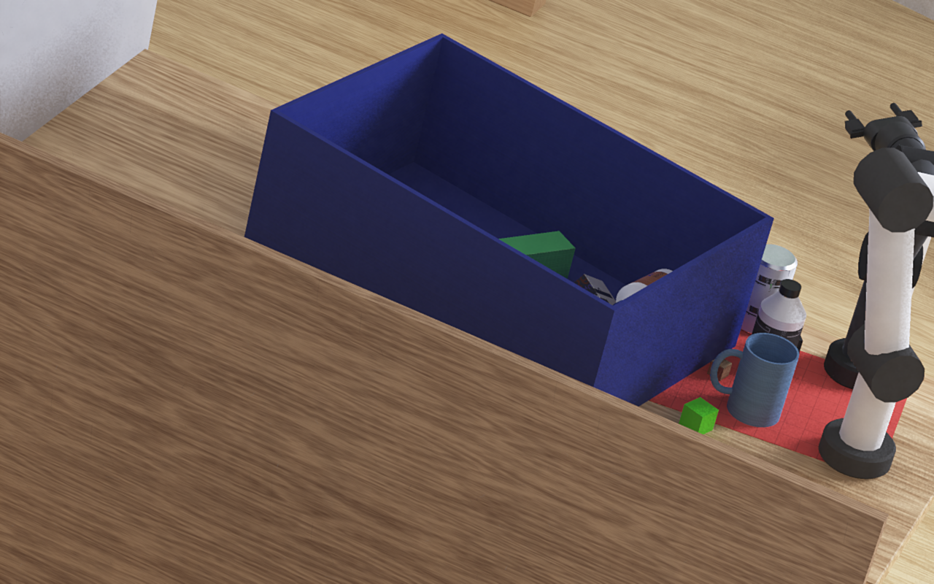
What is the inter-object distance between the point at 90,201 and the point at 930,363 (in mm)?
2466

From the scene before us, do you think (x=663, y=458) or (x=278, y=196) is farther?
(x=278, y=196)

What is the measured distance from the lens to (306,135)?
4948 mm

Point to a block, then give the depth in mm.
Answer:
(698, 416), 4900 mm

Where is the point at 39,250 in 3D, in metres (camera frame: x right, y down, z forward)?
(-0.575, -0.056, 4.804)

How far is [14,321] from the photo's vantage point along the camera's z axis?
15.993 ft

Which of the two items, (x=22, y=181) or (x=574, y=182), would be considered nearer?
(x=22, y=181)

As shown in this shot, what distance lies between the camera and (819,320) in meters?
6.812

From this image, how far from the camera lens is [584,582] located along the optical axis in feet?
15.311

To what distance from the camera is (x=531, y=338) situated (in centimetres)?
482.2

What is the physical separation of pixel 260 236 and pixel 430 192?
34.9 centimetres

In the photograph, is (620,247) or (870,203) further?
(620,247)

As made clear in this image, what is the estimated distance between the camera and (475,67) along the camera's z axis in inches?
206.32

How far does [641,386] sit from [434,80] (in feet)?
2.131

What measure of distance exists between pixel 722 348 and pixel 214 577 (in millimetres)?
794

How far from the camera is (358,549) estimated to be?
188.84 inches

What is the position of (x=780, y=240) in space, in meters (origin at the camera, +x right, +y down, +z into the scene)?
(0.617, -0.101, 7.034)

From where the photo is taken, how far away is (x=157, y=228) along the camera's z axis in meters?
4.708
